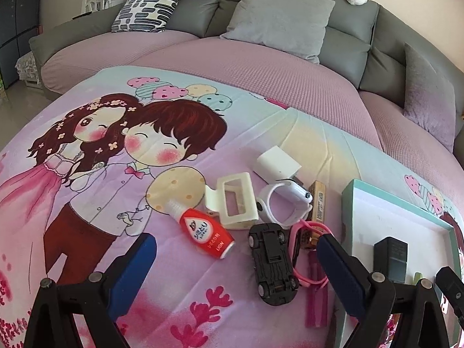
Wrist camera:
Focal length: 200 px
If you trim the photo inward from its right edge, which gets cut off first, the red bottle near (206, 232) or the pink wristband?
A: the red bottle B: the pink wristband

B

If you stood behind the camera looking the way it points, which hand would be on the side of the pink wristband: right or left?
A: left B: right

B

